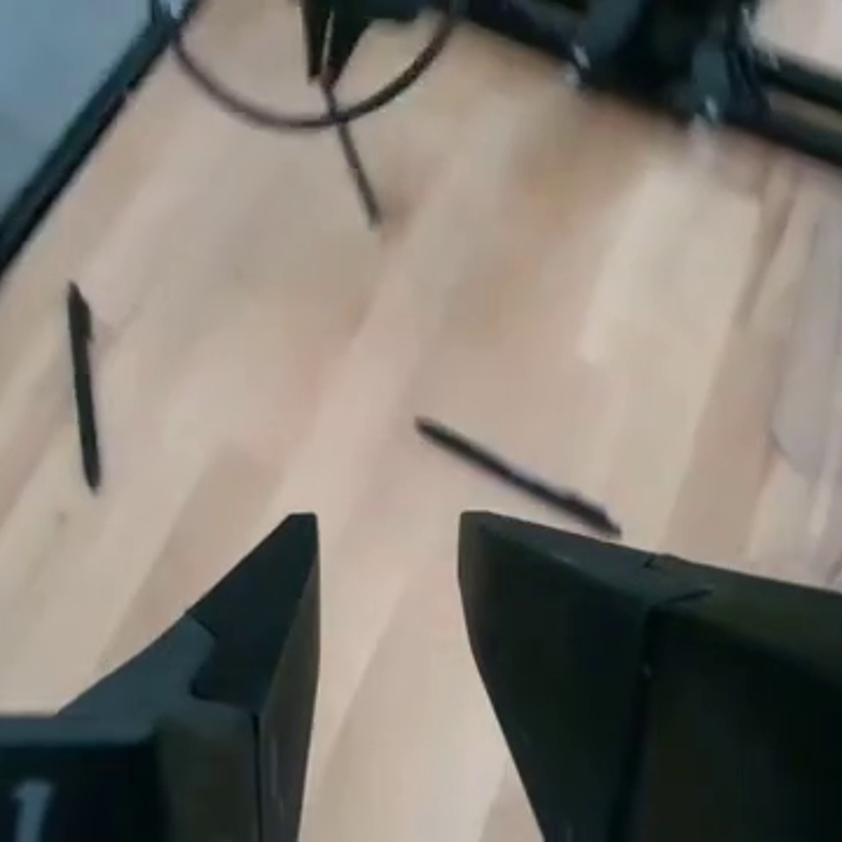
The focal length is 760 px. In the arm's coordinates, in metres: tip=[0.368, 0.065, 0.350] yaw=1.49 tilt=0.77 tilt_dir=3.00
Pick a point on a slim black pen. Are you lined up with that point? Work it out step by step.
Slim black pen: pixel (78, 314)
Where the gripper would land if lowered straight down: (302, 697)
Offset right in the image: about -0.153 m
Offset up in the image: about 0.239 m
Image right, in the arm's axes = (cos(yaw), sin(yaw)) = (cos(1.49), sin(1.49)) = (0.081, 0.997)
Image up, in the arm's axes = (-sin(yaw), cos(yaw)) = (-0.997, 0.081)
Move = offset right * image right + offset up * image up = -0.153 * (0.081, 0.997) + 0.239 * (-0.997, 0.081) = (-0.251, -0.133) m
Target = tip + move = (0.368, 0.065) + (-0.251, -0.133) = (0.117, -0.068) m
Length of the move = sqrt((-0.251)^2 + (-0.133)^2) = 0.284 m
Lined up (within 0.02 m)? 0.284 >= 0.02, so no
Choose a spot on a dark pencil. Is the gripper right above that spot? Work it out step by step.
Dark pencil: pixel (562, 499)
Where the gripper would land if lowered straight down: (302, 697)
Offset right in the image: about 0.166 m
Offset up in the image: about 0.120 m
Image right, in the arm's axes = (cos(yaw), sin(yaw)) = (cos(1.49), sin(1.49)) = (0.081, 0.997)
Image up, in the arm's axes = (-sin(yaw), cos(yaw)) = (-0.997, 0.081)
Move = offset right * image right + offset up * image up = 0.166 * (0.081, 0.997) + 0.120 * (-0.997, 0.081) = (-0.106, 0.175) m
Target = tip + move = (0.368, 0.065) + (-0.106, 0.175) = (0.262, 0.240) m
Length of the move = sqrt((-0.106)^2 + 0.175^2) = 0.205 m
Lined up (within 0.02 m)? 0.205 >= 0.02, so no
